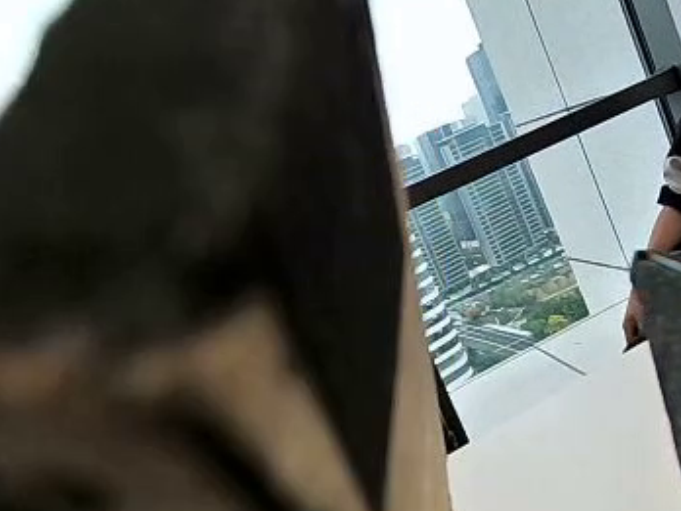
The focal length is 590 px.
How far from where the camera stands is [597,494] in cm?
48.1

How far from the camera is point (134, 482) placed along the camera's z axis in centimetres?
5.8

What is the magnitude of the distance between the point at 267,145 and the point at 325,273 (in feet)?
0.045

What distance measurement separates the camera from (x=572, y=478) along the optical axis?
51.6cm

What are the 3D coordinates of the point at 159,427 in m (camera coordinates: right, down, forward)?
(-0.015, 0.014, 0.052)

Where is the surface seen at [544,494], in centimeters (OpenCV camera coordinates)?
(18.2, 21.3, 51.5)

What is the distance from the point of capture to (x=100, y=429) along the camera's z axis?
0.053 metres

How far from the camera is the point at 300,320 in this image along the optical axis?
55 millimetres

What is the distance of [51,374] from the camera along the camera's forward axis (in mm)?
50

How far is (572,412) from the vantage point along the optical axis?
616mm

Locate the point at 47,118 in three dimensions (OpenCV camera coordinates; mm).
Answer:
(-25, -12, 56)

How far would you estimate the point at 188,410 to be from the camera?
52mm

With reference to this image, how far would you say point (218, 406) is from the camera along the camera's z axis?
0.171 ft

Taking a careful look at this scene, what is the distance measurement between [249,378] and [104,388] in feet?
0.035

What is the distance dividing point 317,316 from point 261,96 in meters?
0.021

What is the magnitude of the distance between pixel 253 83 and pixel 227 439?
31 mm
